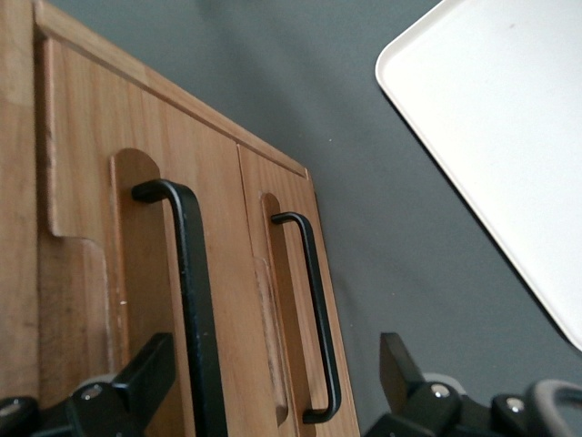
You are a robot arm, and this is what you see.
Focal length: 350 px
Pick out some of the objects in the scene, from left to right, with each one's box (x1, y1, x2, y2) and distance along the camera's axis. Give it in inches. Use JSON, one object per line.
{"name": "wooden cabinet", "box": [0, 0, 358, 437], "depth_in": 5.7}
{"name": "white tray", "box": [376, 0, 582, 350], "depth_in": 14.1}

